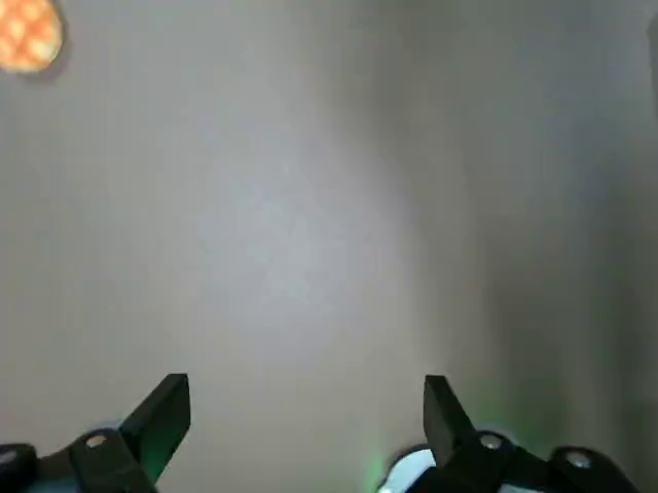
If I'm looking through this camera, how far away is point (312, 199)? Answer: The depth is 21.2in.
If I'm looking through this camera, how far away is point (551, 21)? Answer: The depth is 18.8in.
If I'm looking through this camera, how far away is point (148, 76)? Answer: The depth is 19.2in.
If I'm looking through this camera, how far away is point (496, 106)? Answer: The depth is 19.9in.
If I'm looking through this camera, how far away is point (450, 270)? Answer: The depth is 22.6in.
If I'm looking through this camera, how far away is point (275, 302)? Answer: The depth is 23.1in.
